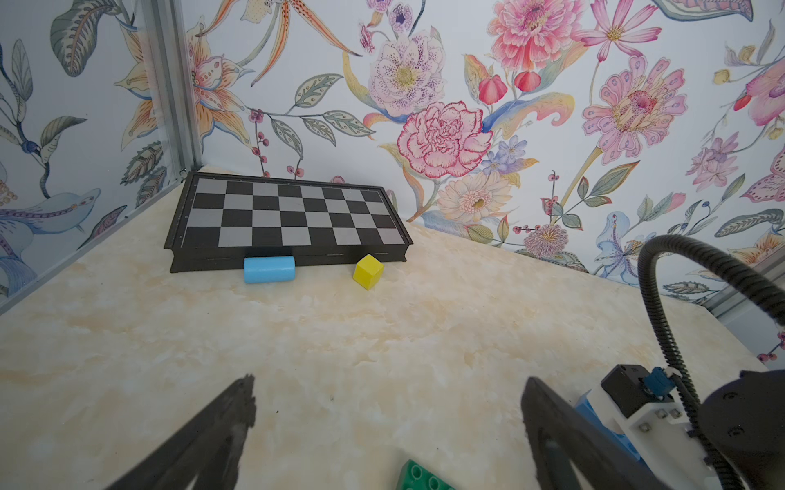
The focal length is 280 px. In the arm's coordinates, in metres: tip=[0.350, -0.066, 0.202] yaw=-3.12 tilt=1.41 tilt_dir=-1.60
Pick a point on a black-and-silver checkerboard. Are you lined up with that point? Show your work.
Black-and-silver checkerboard: at (243, 217)
Spot straight below the gripper: below the image
Gap right in the image ≈ -0.157 m
Gap up in the image ≈ 0.266 m
Image right, in the arm's axes = (cos(yaw), sin(yaw)) = (cos(-3.12), sin(-3.12)) = (-1.000, -0.022)
Image up, in the arm's axes = (-sin(yaw), cos(yaw)) = (0.022, -1.000)
Move = gap right * image right + gap up * image up = -0.157 * (-1.000, -0.022) + 0.266 * (0.022, -1.000) = (0.163, -0.263) m
New position = tip + move = (0.350, -0.066) + (0.163, -0.263) = (0.513, -0.329) m
Length of the move = sqrt(0.163^2 + (-0.263)^2) = 0.309 m
Lined up (within 0.02 m)? 0.309 >= 0.02, so no
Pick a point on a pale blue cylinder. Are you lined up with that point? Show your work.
Pale blue cylinder: at (265, 269)
Spot straight below the gripper: below the image
Gap right in the image ≈ -0.106 m
Gap up in the image ≈ 0.200 m
Image right, in the arm's axes = (cos(yaw), sin(yaw)) = (cos(-3.12), sin(-3.12)) = (-1.000, -0.022)
Image up, in the arm's axes = (-sin(yaw), cos(yaw)) = (0.022, -1.000)
Move = gap right * image right + gap up * image up = -0.106 * (-1.000, -0.022) + 0.200 * (0.022, -1.000) = (0.110, -0.198) m
New position = tip + move = (0.350, -0.066) + (0.110, -0.198) = (0.460, -0.264) m
Length of the move = sqrt(0.110^2 + (-0.198)^2) = 0.227 m
Lined up (within 0.02 m)? 0.227 >= 0.02, so no
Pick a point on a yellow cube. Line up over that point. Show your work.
Yellow cube: at (369, 268)
Spot straight below the gripper: below the image
Gap right in the image ≈ 0.019 m
Gap up in the image ≈ 0.234 m
Image right, in the arm's axes = (cos(yaw), sin(yaw)) = (cos(-3.12), sin(-3.12)) = (-1.000, -0.022)
Image up, in the arm's axes = (-sin(yaw), cos(yaw)) = (0.022, -1.000)
Move = gap right * image right + gap up * image up = 0.019 * (-1.000, -0.022) + 0.234 * (0.022, -1.000) = (-0.014, -0.234) m
New position = tip + move = (0.350, -0.066) + (-0.014, -0.234) = (0.336, -0.300) m
Length of the move = sqrt((-0.014)^2 + (-0.234)^2) = 0.234 m
Lined up to begin with (within 0.02 m)? 0.234 >= 0.02, so no
